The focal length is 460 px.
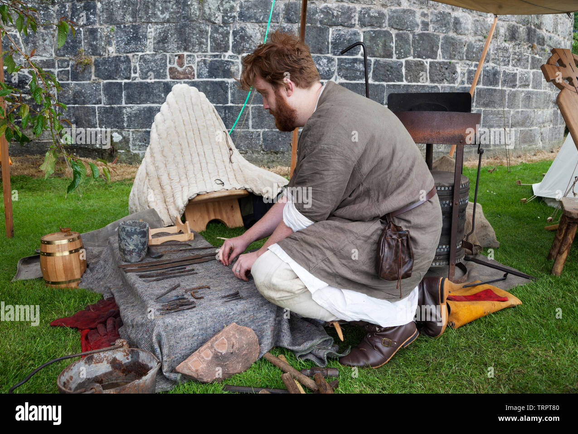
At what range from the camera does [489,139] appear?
919cm

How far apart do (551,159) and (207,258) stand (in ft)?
30.2

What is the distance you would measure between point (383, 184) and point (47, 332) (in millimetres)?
2262

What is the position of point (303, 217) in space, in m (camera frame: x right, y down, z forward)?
(0.08, 0.00, 2.51)

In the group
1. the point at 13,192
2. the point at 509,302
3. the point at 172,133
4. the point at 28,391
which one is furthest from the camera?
the point at 13,192

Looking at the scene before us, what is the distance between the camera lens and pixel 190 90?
5.55 meters

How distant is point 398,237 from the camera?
7.81 feet

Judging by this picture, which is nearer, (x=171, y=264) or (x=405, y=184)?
(x=405, y=184)

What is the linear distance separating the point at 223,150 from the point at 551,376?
4.00 meters

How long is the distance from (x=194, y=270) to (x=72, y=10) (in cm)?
627

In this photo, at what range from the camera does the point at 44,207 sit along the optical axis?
245 inches

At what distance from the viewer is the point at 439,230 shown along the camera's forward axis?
8.65 ft

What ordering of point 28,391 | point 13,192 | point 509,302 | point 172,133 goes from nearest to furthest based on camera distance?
point 28,391
point 509,302
point 172,133
point 13,192

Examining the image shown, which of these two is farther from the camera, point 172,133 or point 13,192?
point 13,192

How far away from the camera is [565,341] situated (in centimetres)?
275

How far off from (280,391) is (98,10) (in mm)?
7126

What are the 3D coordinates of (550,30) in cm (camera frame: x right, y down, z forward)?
(554, -395, 980)

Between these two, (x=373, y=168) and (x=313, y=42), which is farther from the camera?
(x=313, y=42)

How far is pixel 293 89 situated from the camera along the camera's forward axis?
8.53ft

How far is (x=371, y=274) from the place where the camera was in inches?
97.8

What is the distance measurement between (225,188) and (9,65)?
2.50 m

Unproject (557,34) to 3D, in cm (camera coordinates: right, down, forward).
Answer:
(589, -400, 1012)

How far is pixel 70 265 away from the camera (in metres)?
3.56
